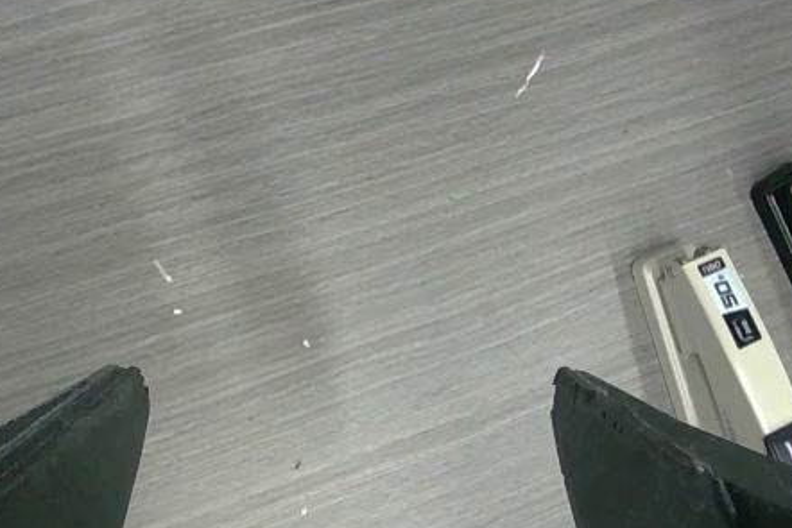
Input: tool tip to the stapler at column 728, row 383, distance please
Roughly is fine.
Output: 9 in.
